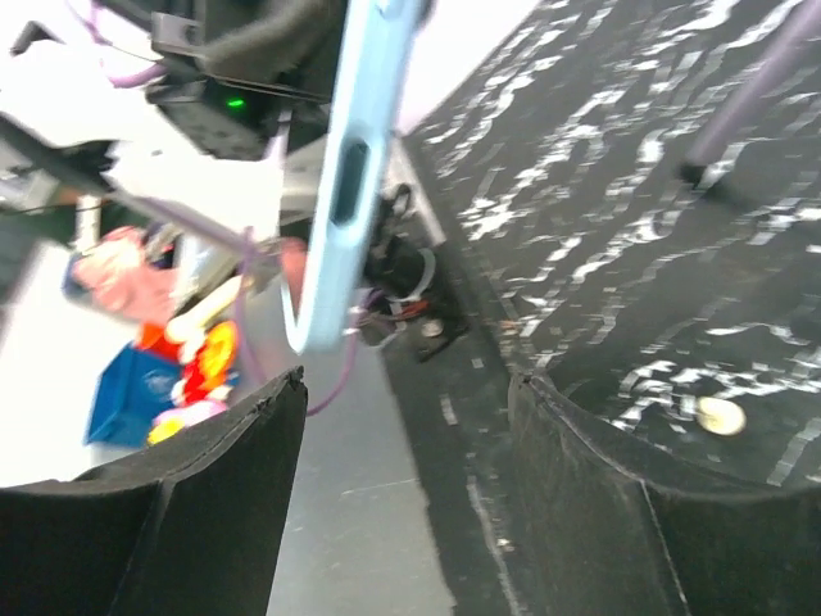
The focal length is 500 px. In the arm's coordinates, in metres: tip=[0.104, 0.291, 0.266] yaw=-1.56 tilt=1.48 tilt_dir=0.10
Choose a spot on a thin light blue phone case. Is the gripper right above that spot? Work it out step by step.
Thin light blue phone case: pixel (380, 26)
Going straight down, the gripper lands at: (684, 515)
Offset right in the image: about 0.047 m (as if seen from straight overhead; perspective puts the point's pixel left of the landing spot)
Offset up in the image: about 0.051 m
Image right, in the arm's axes = (cos(yaw), sin(yaw)) = (cos(-1.56), sin(-1.56)) = (0.011, -1.000)
Image up, in the arm's axes = (-sin(yaw), cos(yaw)) = (1.000, 0.011)
Move = offset right * image right + offset up * image up = 0.047 * (0.011, -1.000) + 0.051 * (1.000, 0.011) = (0.052, -0.046) m
Target = tip + move = (0.104, 0.291) + (0.052, -0.046) = (0.156, 0.245) m
Distance to move = sqrt(0.052^2 + (-0.046)^2) = 0.069 m
Lined up (within 0.02 m)? 0.069 >= 0.02, so no
